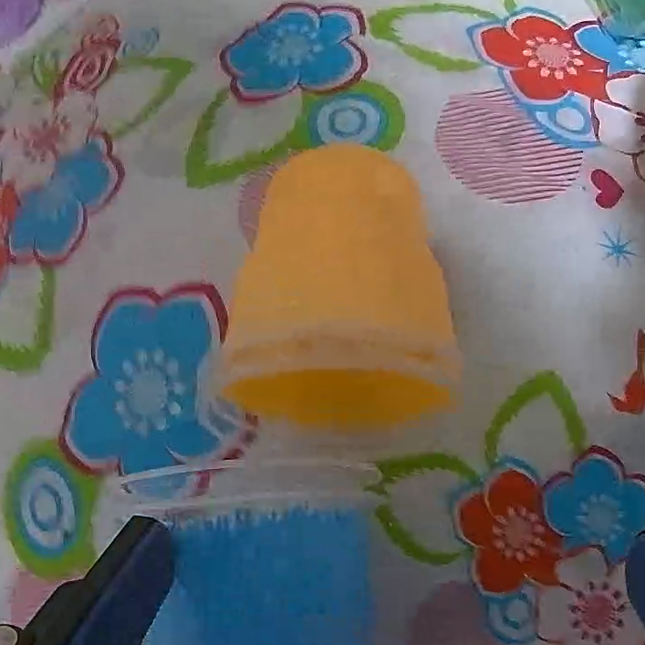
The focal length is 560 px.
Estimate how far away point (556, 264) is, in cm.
19.8
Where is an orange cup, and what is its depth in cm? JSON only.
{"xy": [342, 334], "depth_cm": 12.1}
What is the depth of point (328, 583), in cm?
12.7
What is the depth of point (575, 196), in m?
0.206
